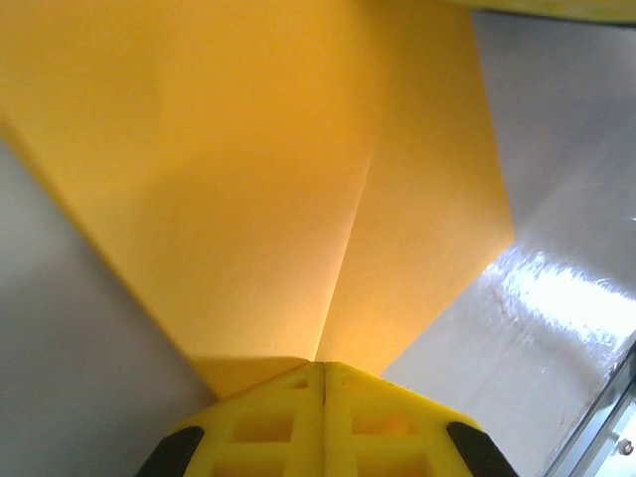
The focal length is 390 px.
**depth of the paper @ (x=259, y=179)
[centimeters] Answer in a sentence.**
I'd say 7.5 cm.

**Verify: the spot at (x=581, y=235) has smaller depth from the camera than the spot at (x=26, y=144).**
No.

**Where along the depth axis is the spot at (x=335, y=78), counting from the camera? [centimeters] Answer in a sentence.**
The spot at (x=335, y=78) sits about 7.9 cm away.

**Please verify whether the lens is less than 6.3 cm from the spot at (x=454, y=51).**
No.

**Who is nearer to the camera, the spot at (x=412, y=231) or the spot at (x=566, y=246)? Answer in a sentence.**
The spot at (x=412, y=231) is closest.

